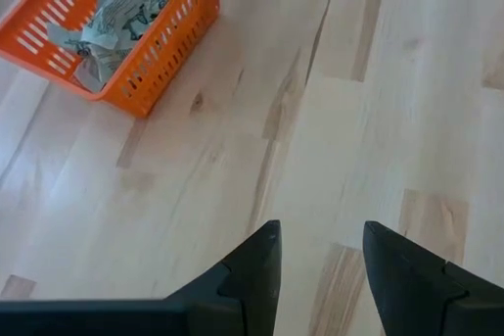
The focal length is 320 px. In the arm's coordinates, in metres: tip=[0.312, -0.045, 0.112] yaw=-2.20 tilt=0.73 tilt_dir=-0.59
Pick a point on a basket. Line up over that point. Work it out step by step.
Basket: pixel (19, 42)
Going straight down, the gripper lands at: (317, 269)
Gap right in the image ≈ -0.220 m
Gap up in the image ≈ 0.163 m
Image right, in the arm's axes = (cos(yaw), sin(yaw)) = (cos(-2.20), sin(-2.20)) = (-0.589, -0.808)
Image up, in the arm's axes = (-sin(yaw), cos(yaw)) = (0.808, -0.589)
Move = gap right × image right + gap up × image up = -0.220 × (-0.589, -0.808) + 0.163 × (0.808, -0.589) = (0.261, 0.082) m
Goal = tip + move = (0.312, -0.045) + (0.261, 0.082) = (0.573, 0.037) m
Length of the move = √(0.261² + 0.082²) = 0.274 m
Lined up to begin with (within 0.02 m)? 0.274 ≥ 0.02, so no
